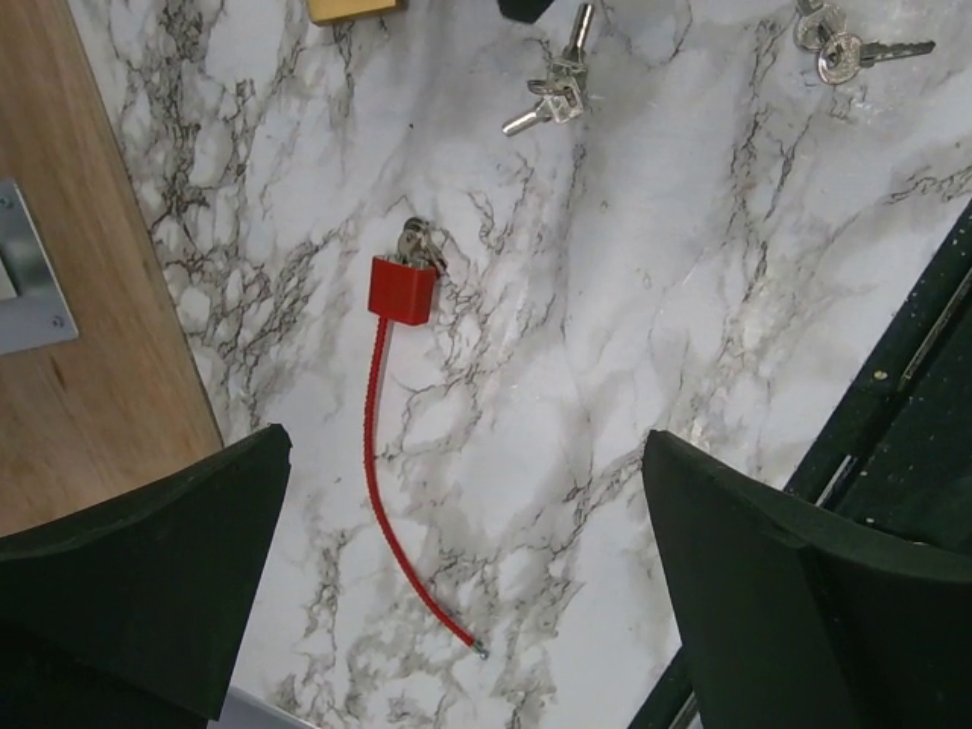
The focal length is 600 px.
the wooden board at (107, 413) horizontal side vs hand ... Left.
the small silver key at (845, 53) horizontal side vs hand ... Right.
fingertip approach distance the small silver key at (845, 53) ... 19.0cm.
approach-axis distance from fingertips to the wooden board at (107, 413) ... 14.9cm.
